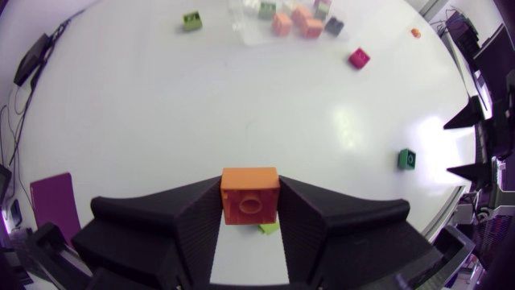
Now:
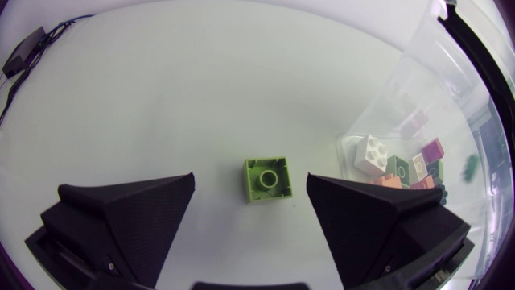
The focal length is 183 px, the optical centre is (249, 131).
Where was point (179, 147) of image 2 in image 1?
[158, 25]
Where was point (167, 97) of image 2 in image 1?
[150, 15]
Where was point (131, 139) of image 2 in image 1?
[136, 32]
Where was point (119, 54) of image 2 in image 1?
[118, 12]
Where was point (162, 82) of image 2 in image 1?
[146, 11]
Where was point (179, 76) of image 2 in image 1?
[153, 7]
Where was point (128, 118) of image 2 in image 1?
[133, 28]
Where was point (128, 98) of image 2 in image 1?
[131, 23]
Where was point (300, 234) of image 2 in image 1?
[213, 35]
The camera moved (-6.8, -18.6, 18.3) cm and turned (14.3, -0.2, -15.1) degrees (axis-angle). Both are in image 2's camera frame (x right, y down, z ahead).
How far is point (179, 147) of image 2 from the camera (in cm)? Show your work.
In image 1: (158, 25)
Lens distortion: too large to triangulate
Estimated depth ≈ 14.9 cm
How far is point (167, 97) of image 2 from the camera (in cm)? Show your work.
In image 1: (150, 15)
Lens distortion: too large to triangulate
Estimated depth ≈ 17.1 cm
